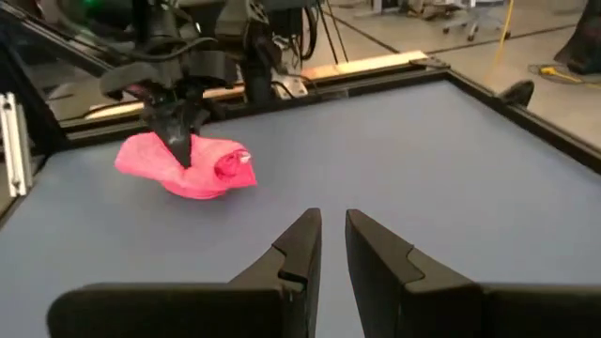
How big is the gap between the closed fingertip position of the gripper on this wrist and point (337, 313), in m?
0.183

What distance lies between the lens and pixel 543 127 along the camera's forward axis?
0.425m

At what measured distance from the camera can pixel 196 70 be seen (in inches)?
13.79

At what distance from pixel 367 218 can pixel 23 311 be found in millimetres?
360

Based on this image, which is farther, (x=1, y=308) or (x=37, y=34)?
(x=37, y=34)

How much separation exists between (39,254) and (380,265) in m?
0.420

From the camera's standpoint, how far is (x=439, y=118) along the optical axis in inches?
19.69

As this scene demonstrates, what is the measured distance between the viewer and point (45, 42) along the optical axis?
0.406 meters

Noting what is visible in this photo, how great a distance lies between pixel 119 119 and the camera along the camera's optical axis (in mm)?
549

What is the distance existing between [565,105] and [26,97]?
2.658 m

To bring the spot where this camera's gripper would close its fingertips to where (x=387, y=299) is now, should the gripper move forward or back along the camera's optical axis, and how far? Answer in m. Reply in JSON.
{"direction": "back", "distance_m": 0.043}

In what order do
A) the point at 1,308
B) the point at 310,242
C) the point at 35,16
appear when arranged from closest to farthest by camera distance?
the point at 310,242 < the point at 1,308 < the point at 35,16

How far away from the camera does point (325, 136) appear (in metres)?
0.487

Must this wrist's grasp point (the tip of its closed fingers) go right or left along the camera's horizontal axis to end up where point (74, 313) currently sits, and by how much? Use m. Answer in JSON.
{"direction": "left", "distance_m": 0.037}

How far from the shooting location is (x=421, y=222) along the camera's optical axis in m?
0.329

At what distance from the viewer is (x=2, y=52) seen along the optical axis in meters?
0.406

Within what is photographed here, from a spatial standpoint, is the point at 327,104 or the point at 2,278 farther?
the point at 327,104

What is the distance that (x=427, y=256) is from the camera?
6.9cm

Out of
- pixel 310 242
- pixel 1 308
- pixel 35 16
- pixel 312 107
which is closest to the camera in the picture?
pixel 310 242

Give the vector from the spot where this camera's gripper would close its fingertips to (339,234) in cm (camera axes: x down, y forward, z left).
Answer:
(5.0, 21.8, -3.0)

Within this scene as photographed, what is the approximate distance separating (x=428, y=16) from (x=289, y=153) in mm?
3971

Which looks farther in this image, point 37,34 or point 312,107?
point 312,107

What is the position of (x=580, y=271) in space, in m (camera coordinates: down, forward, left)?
(0.090, 0.268, -0.248)

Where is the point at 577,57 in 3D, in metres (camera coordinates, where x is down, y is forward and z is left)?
(-0.841, 2.241, -2.049)

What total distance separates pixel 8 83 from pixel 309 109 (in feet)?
1.488

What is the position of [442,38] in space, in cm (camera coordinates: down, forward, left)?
(-135.3, 307.4, -143.6)

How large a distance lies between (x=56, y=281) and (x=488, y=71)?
2868 mm
